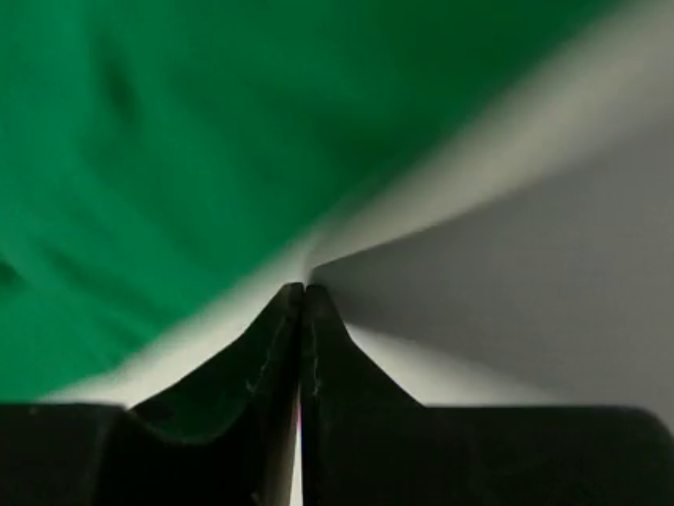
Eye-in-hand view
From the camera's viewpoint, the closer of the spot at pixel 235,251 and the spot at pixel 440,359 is the spot at pixel 440,359.
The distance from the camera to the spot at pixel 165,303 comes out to 188 mm.
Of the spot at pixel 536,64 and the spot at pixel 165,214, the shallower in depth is the spot at pixel 536,64.
